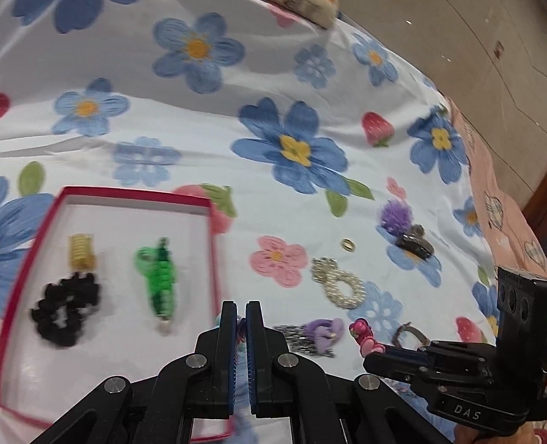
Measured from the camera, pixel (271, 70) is 20 in away.
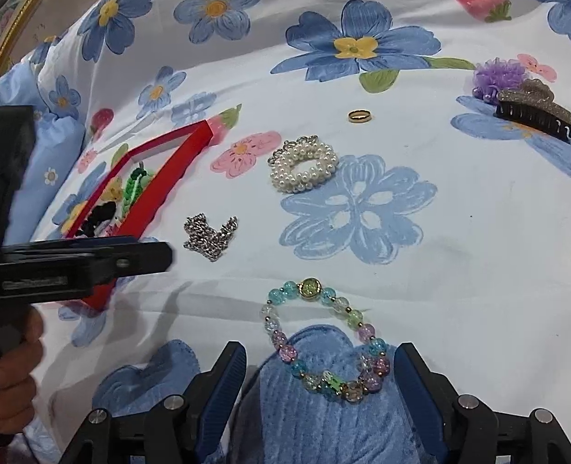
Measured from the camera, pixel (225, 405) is 3 in away.
